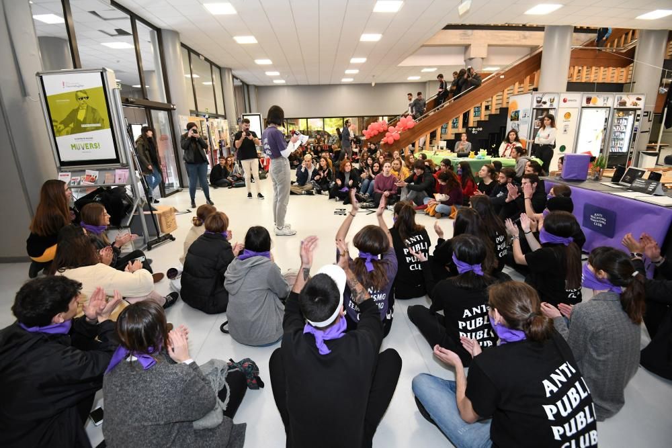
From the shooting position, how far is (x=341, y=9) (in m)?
6.88

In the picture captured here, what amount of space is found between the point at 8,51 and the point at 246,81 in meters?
13.1

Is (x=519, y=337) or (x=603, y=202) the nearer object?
(x=519, y=337)

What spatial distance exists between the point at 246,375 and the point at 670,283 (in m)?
2.61

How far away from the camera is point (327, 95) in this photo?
18.3 meters

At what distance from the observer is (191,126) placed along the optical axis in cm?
676

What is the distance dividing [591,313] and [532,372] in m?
0.73

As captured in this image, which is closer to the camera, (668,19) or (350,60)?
(668,19)

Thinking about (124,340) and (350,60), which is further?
(350,60)

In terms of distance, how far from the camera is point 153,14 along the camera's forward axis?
6.94 meters

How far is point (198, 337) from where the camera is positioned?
273cm

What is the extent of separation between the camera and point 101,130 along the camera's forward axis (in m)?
4.14

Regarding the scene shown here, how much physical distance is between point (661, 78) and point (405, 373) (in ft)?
40.1

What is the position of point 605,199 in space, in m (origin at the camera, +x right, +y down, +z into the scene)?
(3.06, -0.28, 3.96)

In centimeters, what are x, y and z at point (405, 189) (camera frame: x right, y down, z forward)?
(132, -65, 659)

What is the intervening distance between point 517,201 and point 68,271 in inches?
174

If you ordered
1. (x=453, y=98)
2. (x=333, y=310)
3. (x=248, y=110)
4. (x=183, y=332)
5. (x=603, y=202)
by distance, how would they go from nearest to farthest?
(x=333, y=310)
(x=183, y=332)
(x=603, y=202)
(x=453, y=98)
(x=248, y=110)

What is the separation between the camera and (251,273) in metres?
2.43

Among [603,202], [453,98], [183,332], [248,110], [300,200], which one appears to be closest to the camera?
[183,332]

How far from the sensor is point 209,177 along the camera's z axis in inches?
412

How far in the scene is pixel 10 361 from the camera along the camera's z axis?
4.46 feet

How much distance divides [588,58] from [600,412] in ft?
37.4

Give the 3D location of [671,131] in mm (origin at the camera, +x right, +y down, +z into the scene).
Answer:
(10319, -2851, 10711)
